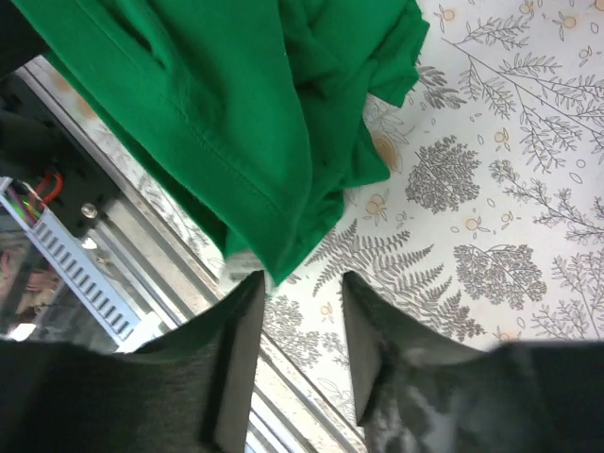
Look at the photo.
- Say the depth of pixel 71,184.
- 0.375 m.
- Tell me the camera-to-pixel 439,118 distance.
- 0.303 m.
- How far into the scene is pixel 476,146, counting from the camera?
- 0.298 m.
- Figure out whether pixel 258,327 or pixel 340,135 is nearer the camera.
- Pixel 258,327.
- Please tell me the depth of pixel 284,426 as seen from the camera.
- 0.346 m.
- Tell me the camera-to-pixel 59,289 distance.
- 0.404 m.
